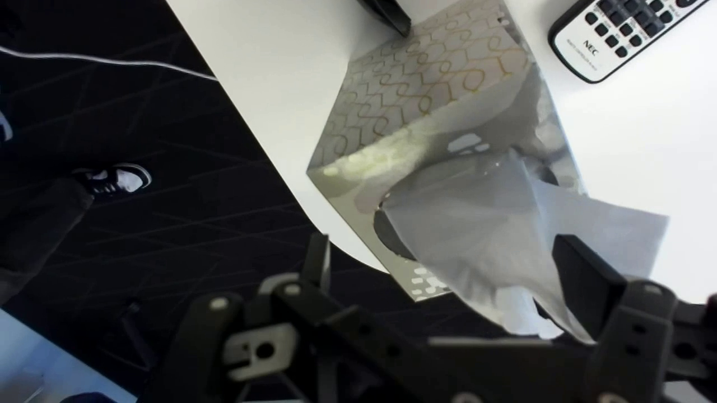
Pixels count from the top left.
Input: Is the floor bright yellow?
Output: No, the floor is dark.
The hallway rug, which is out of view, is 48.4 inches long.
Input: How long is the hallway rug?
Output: The hallway rug is 48.4 inches long.
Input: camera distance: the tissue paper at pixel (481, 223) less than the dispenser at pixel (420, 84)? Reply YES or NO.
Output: YES.
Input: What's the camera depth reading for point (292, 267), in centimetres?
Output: 169.2 cm, roughly.
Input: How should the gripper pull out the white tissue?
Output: Pinch the tissue gently and pull it slowly while keeping the box steady so it doesn't tear or drag the box along.
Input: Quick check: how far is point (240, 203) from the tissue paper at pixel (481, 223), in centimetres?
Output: roughly 139.9 cm
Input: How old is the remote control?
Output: I can't tell the remote's age from a photo.
